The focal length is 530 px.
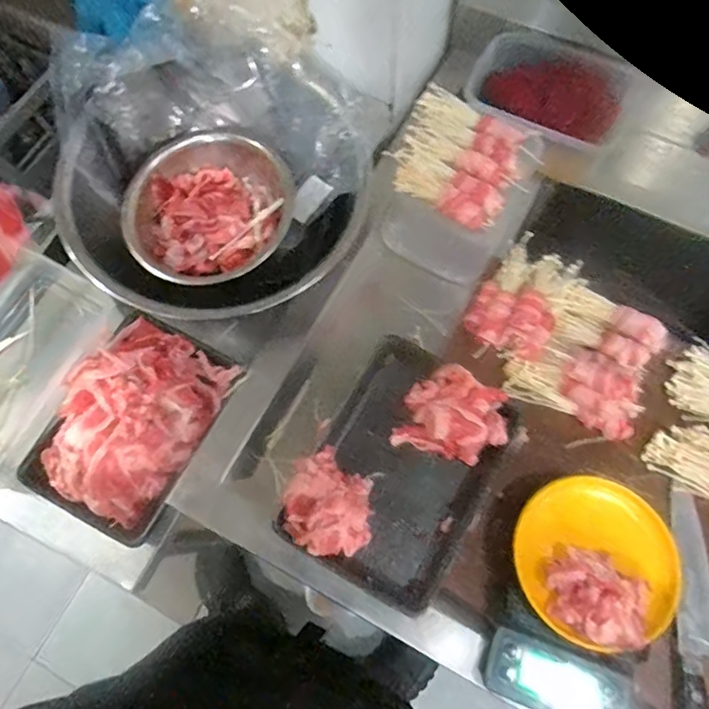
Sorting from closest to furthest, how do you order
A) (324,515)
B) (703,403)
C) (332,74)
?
(324,515) → (703,403) → (332,74)

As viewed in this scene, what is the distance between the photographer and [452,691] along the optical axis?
4.265 feet

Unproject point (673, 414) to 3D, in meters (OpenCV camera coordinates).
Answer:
(0.353, 0.066, 0.590)

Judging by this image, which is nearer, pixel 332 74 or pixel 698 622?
pixel 698 622

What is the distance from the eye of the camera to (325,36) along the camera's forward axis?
24.59 inches

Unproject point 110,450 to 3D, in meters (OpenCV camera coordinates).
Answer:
(-0.247, 0.098, 0.541)

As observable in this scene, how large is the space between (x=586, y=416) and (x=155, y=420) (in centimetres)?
46.1

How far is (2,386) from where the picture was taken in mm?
628

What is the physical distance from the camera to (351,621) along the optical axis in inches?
48.65

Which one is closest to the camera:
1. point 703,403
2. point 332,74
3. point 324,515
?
point 324,515

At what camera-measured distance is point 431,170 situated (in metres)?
0.600

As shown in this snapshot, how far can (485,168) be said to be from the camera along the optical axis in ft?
1.955

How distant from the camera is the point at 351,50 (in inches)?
24.58

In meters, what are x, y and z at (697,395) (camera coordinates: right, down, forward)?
(0.376, 0.045, 0.584)

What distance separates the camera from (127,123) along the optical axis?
2.097 feet

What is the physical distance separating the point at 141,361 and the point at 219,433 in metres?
0.117

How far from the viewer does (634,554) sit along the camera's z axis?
1.640ft

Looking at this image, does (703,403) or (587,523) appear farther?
(703,403)

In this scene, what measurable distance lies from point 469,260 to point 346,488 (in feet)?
1.111

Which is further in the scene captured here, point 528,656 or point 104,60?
point 104,60

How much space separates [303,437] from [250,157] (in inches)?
14.24

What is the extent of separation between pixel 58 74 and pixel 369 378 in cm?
51.9

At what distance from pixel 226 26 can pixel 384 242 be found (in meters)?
0.306
